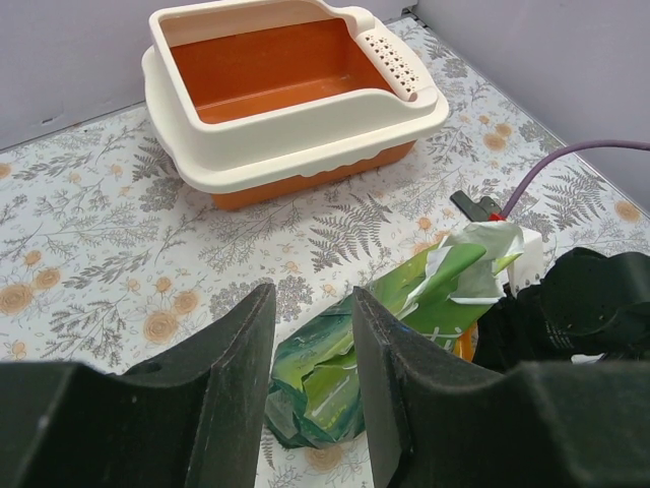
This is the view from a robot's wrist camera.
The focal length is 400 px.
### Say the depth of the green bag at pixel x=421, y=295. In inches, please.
9.2 inches.

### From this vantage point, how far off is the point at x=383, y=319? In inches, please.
4.1 inches.

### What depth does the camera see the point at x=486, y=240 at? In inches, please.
12.5 inches.

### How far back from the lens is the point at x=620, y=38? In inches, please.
24.0 inches.

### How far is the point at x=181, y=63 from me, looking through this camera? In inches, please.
23.0 inches.

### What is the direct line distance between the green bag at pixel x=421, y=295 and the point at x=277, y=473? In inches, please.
11.7 inches.

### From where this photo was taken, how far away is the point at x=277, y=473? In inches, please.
16.4 inches.

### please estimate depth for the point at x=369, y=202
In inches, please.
23.7 inches.

